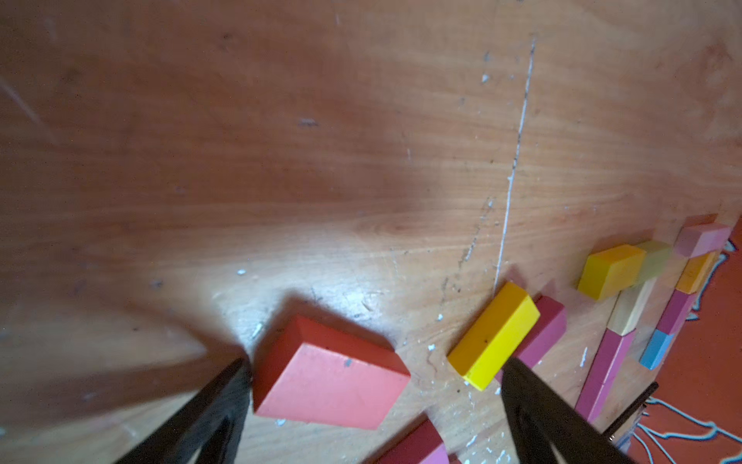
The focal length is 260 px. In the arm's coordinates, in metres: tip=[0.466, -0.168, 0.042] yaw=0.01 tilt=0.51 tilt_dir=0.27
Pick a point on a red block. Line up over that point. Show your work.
Red block: pixel (328, 377)
Spot straight below the gripper: (365, 356)
Error right in the image ≈ -0.015 m
Error up in the image ≈ -0.002 m
Image right, in the arm's axes = (cos(yaw), sin(yaw)) = (cos(0.01), sin(0.01)) = (1.000, 0.010)
Image up, in the arm's axes = (-sin(yaw), cos(yaw)) = (-0.010, 1.000)
Move = error right × image right + error up × image up = -0.015 × (1.000, 0.010) + (-0.002) × (-0.010, 1.000) = (-0.015, -0.002) m
New position = tip + move = (0.466, -0.168) + (-0.015, -0.002) = (0.451, -0.170) m
Length of the move = √((-0.015)² + (-0.002)²) = 0.015 m
Lined up already (within 0.02 m)? 0.015 < 0.02, so yes
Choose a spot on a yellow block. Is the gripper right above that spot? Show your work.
Yellow block: pixel (477, 358)
Spot straight below the gripper: (365, 356)
Error right in the image ≈ 0.067 m
Error up in the image ≈ -0.032 m
Image right, in the arm's axes = (cos(yaw), sin(yaw)) = (cos(0.01), sin(0.01)) = (1.000, 0.010)
Image up, in the arm's axes = (-sin(yaw), cos(yaw)) = (-0.010, 1.000)
Move = error right × image right + error up × image up = 0.067 × (1.000, 0.010) + (-0.032) × (-0.010, 1.000) = (0.067, -0.031) m
New position = tip + move = (0.466, -0.168) + (0.067, -0.031) = (0.533, -0.199) m
Length of the move = √(0.067² + (-0.031)²) = 0.074 m
Lined up (within 0.02 m)? 0.074 ≥ 0.02, so no
